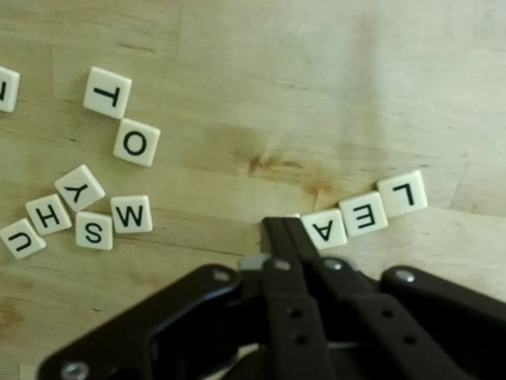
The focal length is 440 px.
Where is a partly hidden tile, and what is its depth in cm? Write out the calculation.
Pixel: (19, 236)
Endpoints: (11, 224), (33, 253)
Size in pixels = √((33 − 11)² + (253 − 224)²) = 36 px
Physical size ≈ 1.8 cm
Distance from the camera = focal length × physical size / size in pixels = 440 × 1.8 / 36 = 22.0 cm
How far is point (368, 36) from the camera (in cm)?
18.0
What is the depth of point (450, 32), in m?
0.176
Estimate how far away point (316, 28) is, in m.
0.181
